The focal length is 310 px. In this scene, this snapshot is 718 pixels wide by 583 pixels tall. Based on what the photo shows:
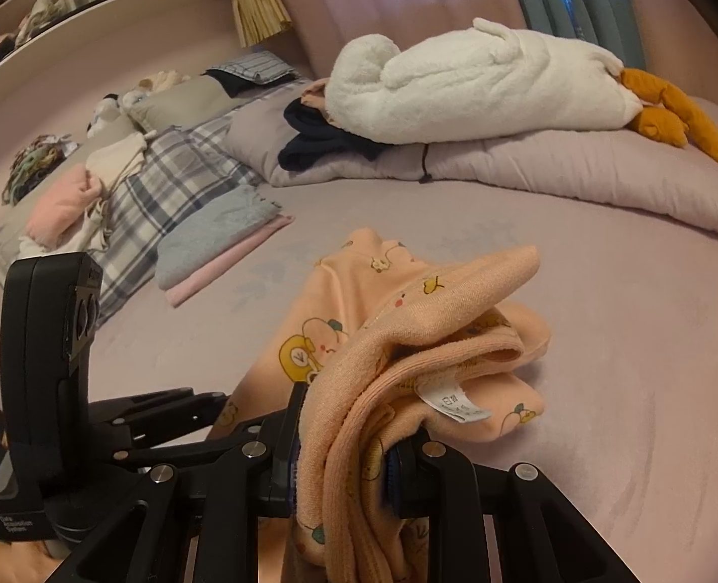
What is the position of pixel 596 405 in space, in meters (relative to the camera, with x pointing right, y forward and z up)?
(0.162, 0.154, -0.073)

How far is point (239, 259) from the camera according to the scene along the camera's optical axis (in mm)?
492

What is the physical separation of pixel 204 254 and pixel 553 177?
53.5 cm

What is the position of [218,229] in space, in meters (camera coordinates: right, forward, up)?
(-0.236, 0.483, 0.109)

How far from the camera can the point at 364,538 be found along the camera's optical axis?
71 millimetres

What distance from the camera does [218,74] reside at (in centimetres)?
90.9

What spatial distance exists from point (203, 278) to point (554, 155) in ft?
1.831

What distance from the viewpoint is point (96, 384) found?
368 mm

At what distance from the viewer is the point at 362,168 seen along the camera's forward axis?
0.560m

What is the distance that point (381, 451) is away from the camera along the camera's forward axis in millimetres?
80

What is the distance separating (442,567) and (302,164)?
691 millimetres

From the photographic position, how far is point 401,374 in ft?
0.277

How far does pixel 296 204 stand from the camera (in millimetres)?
596

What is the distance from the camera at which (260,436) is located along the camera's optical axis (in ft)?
0.275

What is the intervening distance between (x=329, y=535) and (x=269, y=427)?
39mm

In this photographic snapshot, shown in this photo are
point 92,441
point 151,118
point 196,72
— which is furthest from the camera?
point 196,72

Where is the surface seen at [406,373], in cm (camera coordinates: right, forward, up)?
(1.3, 8.5, -2.3)

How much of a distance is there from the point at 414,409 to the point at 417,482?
0.026 meters

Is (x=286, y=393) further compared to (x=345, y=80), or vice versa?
(x=345, y=80)

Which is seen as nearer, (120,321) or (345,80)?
(345,80)

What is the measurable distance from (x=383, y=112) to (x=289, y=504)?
0.470 meters

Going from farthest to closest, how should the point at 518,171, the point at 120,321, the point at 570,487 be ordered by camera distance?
the point at 120,321
the point at 518,171
the point at 570,487

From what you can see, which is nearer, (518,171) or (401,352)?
(401,352)
